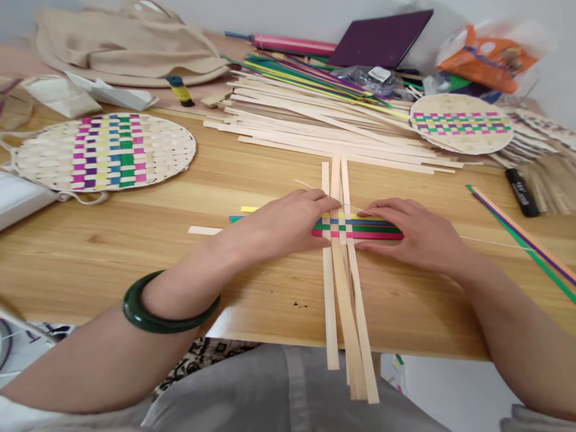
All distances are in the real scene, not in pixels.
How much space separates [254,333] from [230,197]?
21.2 cm

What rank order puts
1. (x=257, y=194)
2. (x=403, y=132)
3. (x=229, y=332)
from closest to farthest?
(x=229, y=332)
(x=257, y=194)
(x=403, y=132)

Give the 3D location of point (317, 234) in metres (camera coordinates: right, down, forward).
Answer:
(0.039, 0.032, 0.247)

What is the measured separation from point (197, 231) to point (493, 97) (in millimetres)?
686

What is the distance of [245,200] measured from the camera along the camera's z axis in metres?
0.27

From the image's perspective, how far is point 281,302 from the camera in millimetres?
212

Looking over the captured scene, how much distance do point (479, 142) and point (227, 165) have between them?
0.42 metres

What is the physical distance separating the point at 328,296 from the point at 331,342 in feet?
0.18

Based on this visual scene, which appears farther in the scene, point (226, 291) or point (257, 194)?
point (257, 194)

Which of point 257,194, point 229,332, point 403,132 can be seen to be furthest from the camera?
point 403,132

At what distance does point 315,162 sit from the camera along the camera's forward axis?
0.31 m

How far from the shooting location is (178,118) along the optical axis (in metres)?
0.35

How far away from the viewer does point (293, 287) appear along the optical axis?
8.62 inches

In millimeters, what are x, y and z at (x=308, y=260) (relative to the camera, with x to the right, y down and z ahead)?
(26, 73, 232)

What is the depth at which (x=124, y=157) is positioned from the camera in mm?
296

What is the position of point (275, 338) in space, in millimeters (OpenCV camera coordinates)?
(-12, 169, 201)

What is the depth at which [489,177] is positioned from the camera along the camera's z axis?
0.30 m

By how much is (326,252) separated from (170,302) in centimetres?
15.9

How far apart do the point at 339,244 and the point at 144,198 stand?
0.26 meters

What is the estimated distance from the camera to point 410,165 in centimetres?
30.7

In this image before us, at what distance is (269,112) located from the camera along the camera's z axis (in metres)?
0.33

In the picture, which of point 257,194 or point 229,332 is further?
point 257,194
